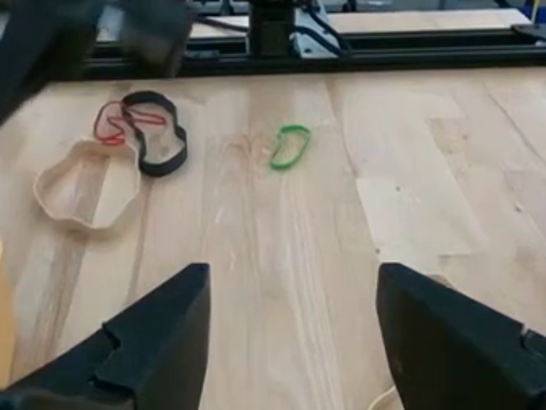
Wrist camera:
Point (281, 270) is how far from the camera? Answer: 40.3cm.
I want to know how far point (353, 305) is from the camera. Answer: 38.1cm.
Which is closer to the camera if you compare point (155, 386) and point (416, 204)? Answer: Point (155, 386).
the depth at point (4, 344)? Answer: 30.6cm.
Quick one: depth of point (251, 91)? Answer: 60.6cm.
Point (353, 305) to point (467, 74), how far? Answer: 38.6cm.
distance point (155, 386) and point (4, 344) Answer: 28.9cm.
